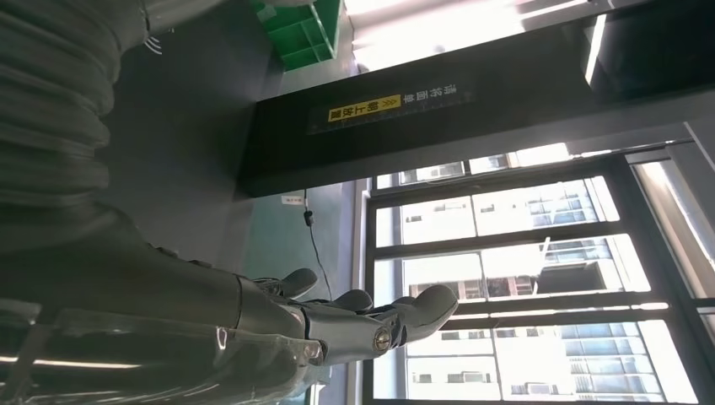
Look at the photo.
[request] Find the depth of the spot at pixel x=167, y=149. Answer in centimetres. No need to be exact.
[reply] 30 centimetres
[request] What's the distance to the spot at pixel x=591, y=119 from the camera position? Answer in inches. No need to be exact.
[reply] 12 inches
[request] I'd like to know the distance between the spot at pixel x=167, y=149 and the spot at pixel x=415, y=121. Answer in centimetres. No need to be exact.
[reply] 22 centimetres
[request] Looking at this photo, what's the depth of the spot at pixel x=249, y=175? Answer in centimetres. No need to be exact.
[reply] 39 centimetres
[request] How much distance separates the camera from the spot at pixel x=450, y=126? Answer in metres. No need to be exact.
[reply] 0.34 metres
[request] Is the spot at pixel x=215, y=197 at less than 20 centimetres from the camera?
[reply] no
